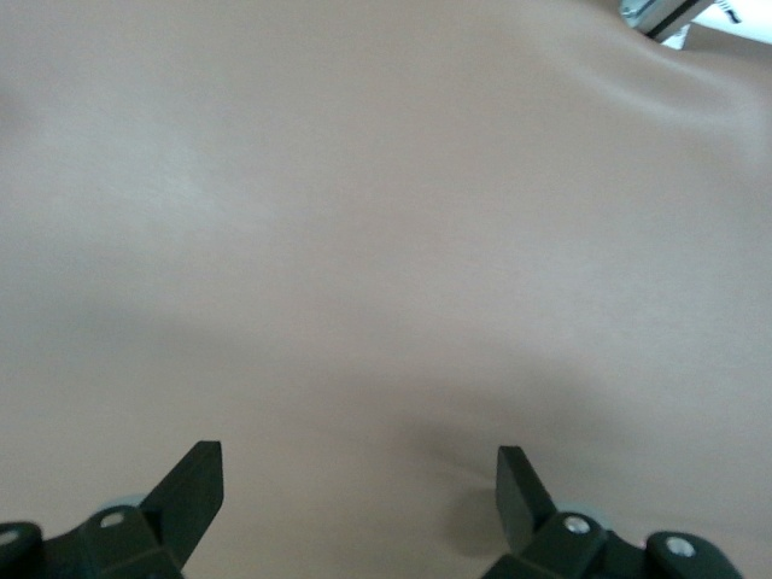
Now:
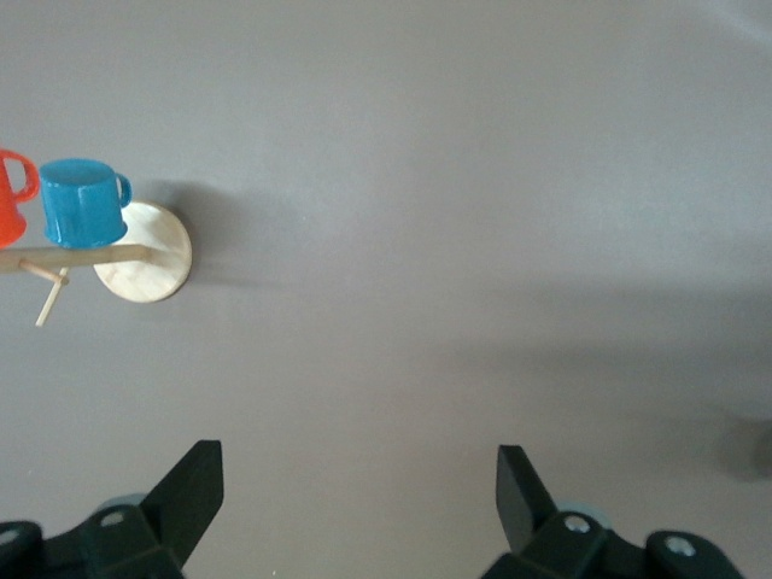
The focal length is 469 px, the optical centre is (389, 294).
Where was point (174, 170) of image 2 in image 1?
out of view
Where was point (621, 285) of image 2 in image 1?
[374, 292]
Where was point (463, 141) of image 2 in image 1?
[231, 82]
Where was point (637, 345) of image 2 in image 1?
[378, 367]
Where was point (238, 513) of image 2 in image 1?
out of view
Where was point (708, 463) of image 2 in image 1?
[431, 526]
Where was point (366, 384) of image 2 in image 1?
[48, 334]
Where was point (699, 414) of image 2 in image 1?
[431, 464]
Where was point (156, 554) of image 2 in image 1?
on the gripper
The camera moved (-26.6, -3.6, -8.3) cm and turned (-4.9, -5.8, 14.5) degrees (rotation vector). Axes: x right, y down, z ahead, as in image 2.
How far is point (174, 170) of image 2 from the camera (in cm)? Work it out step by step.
In image 1: out of view, so can't triangulate
Estimated depth ~ 59.3 cm
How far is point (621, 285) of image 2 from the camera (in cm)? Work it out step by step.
In image 1: (374, 292)
Lens distortion: small
Corrected for the turn = (374, 292) rotated by (4.9, 5.8, -14.5) degrees = (416, 250)
Disparity in x = 416 - 621 = -205 px
Pixels from centre = 416 - 389 = 27 px
Depth = (focal length * move right - pixels from centre * move ahead) / disparity = (469 * (-26.6) - 27 * (-8.3)) / (-205) = (-12475.4 - (-224.1)) / (-205) = -12251.3 / (-205) = 59.8 cm
